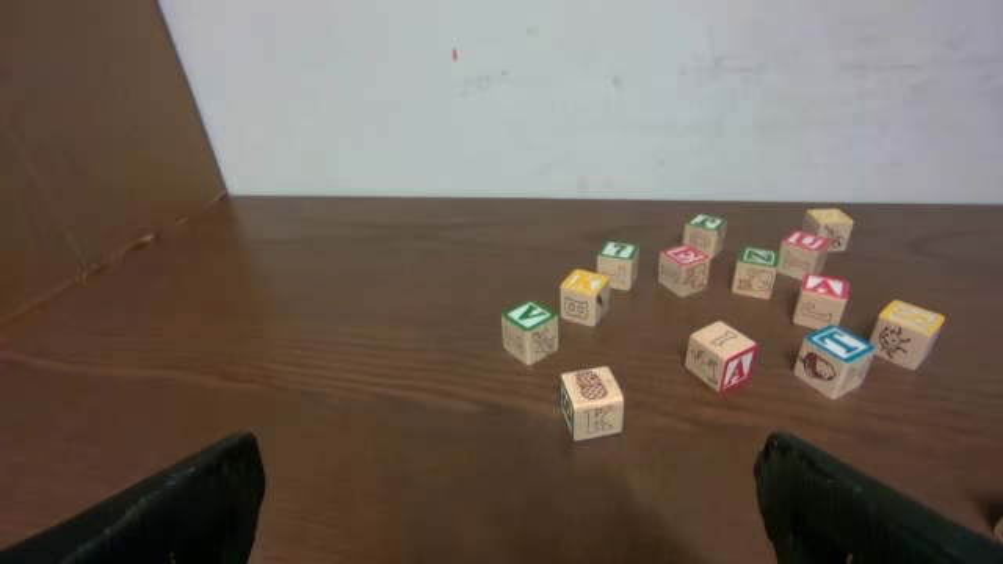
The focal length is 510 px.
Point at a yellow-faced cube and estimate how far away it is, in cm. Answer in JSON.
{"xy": [906, 328], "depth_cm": 32.8}
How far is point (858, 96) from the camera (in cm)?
51.0
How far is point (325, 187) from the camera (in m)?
0.684
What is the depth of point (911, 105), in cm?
50.6
